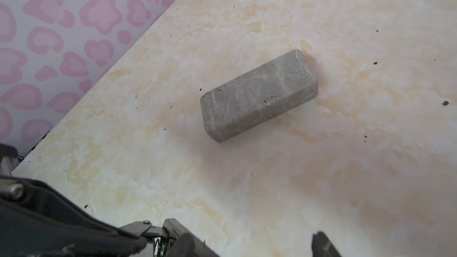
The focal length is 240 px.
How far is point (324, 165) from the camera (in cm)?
27.7
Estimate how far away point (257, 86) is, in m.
0.320
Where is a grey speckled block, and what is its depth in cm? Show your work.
Position in the image: (273, 88)
Edges: (203, 122), (310, 70)
Apparent size = √((310 - 203)² + (122 - 70)²) = 119 px
Actual size ≈ 15.6 cm
Depth = focal length × actual size / apparent size = 240 × 15.6 / 119 = 31.5 cm
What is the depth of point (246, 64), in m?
0.396
